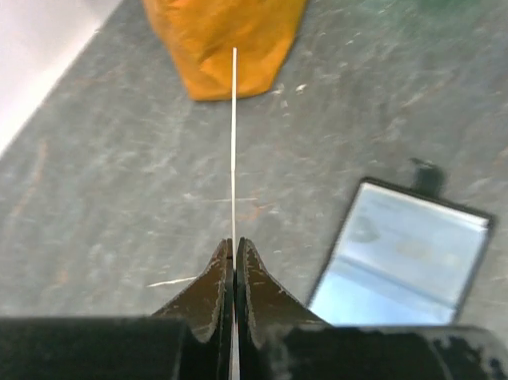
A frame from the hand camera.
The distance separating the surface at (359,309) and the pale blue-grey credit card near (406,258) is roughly 5 centimetres.
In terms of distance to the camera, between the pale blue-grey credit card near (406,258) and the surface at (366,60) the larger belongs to the surface at (366,60).
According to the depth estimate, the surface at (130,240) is 43 centimetres from the camera.
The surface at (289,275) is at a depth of 34 centimetres.
